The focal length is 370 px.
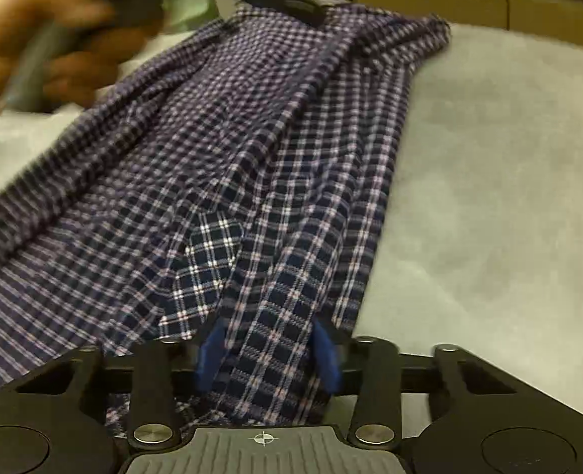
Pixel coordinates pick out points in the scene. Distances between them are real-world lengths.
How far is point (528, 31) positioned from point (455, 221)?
1.180m

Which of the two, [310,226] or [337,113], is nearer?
[310,226]

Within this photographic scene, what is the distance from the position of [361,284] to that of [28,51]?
0.223 m

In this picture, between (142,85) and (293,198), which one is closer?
(293,198)

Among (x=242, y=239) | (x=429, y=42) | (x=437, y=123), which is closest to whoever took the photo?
(x=242, y=239)

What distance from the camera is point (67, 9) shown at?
0.456ft

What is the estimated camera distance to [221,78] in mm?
385

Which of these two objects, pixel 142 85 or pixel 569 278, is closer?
pixel 569 278

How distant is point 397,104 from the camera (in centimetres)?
27.7

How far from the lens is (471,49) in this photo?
37.3 centimetres

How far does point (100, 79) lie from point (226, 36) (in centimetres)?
36.1

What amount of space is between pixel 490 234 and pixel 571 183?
0.289ft

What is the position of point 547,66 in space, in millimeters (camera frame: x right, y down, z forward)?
(301, -201, 330)

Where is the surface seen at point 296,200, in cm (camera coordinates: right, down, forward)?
(0.3, -2.2, 22.9)

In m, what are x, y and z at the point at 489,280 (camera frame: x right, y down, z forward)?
(0.098, 0.020, 0.166)

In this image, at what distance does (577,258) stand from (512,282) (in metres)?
0.049

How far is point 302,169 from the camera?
25.0 centimetres

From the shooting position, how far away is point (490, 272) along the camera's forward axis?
0.168m

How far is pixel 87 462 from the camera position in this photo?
1.77 inches

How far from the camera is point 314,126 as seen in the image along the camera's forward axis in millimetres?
281

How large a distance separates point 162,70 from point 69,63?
1.000 feet

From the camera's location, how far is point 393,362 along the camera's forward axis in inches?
3.54

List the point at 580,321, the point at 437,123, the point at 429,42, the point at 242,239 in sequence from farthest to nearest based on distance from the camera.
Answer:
the point at 429,42, the point at 437,123, the point at 242,239, the point at 580,321
